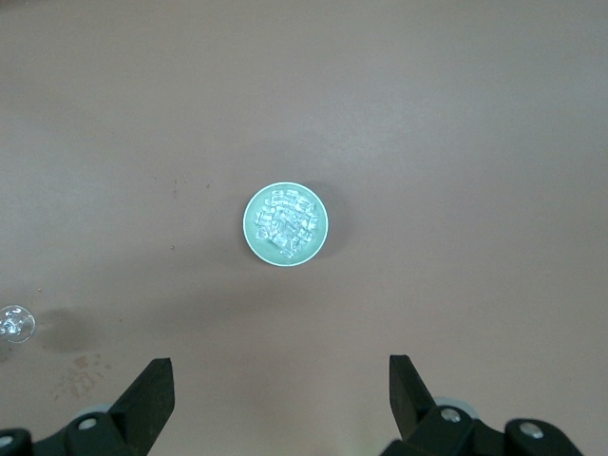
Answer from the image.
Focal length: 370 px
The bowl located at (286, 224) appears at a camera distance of 60.7 cm.
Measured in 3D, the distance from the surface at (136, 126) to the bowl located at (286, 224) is 30.3 cm.
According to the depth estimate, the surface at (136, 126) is 61.6 cm from the camera.
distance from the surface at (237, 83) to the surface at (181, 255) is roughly 30.7 cm
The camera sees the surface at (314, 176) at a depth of 62.4 cm.
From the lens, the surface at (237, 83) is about 60.6 cm away.
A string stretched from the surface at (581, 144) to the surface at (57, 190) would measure 89.9 cm.
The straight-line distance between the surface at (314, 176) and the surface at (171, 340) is 39.2 cm.
